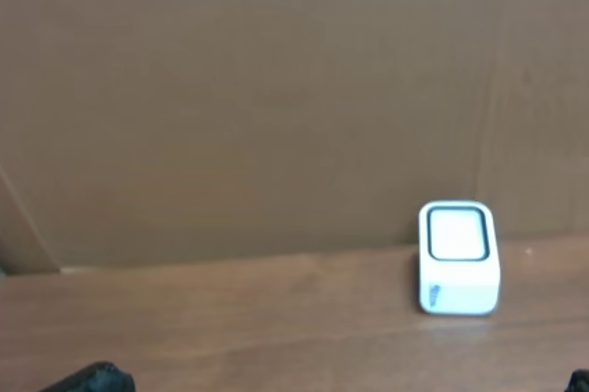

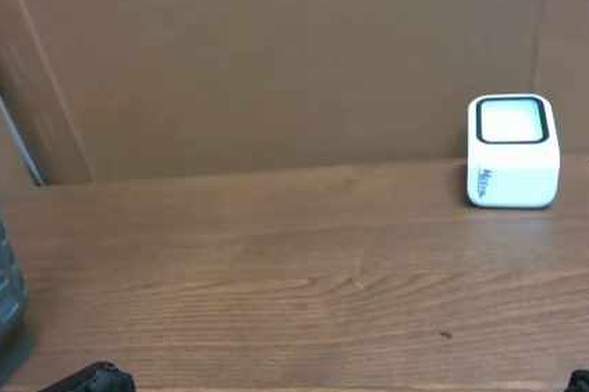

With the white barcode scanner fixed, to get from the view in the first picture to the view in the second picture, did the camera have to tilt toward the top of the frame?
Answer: no
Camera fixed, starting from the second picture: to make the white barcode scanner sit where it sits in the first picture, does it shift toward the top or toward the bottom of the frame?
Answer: toward the bottom
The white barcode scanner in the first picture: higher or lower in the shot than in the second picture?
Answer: lower
